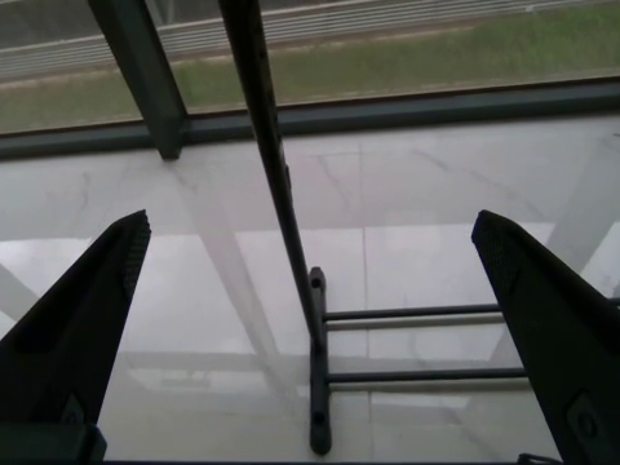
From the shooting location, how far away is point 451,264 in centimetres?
111.3

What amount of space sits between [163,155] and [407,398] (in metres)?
1.085

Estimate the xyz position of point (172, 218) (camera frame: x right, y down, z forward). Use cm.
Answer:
(-42.6, -4.2, 127.6)

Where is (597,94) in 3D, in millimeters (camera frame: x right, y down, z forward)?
(908, -437, 1418)

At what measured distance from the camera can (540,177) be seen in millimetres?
1275

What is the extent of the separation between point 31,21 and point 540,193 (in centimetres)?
157.4

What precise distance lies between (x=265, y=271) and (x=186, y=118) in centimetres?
70.5

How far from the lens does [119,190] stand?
138.2 cm

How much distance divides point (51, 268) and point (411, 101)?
127.3cm

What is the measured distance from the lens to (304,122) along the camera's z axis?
57.39 inches

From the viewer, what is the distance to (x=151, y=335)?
1.035m

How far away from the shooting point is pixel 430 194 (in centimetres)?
126.7

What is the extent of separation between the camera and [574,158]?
4.316 ft

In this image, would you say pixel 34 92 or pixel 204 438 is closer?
pixel 204 438

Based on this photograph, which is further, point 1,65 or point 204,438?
point 1,65

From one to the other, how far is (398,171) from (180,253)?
70.7 cm

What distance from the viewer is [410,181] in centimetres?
130.3

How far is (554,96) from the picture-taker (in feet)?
4.719

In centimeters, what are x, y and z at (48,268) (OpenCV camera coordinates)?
(-78.4, 10.7, 120.2)

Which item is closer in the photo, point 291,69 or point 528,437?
point 528,437

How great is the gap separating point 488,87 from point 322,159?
24.32 inches
